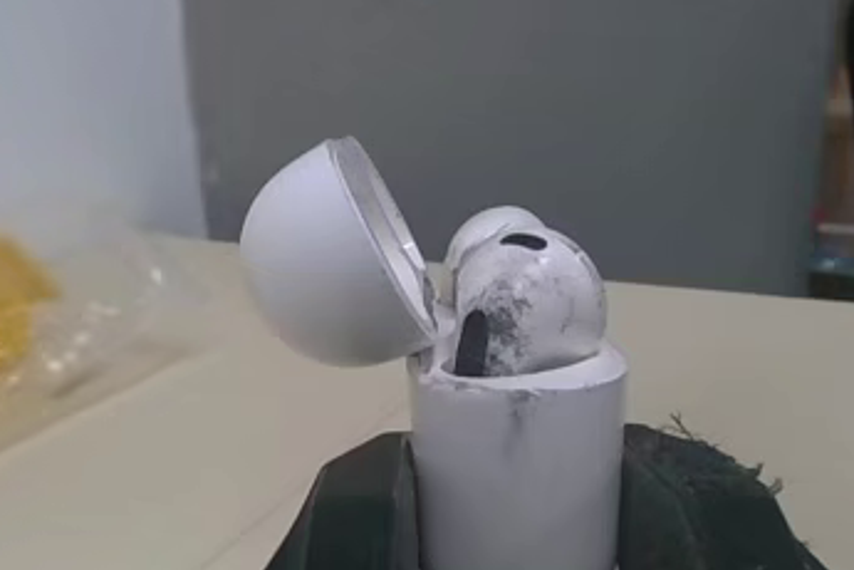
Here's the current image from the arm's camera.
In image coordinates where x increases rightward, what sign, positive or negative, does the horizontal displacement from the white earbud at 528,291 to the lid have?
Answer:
Negative.
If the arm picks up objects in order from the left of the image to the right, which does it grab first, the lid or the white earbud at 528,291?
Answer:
The lid.
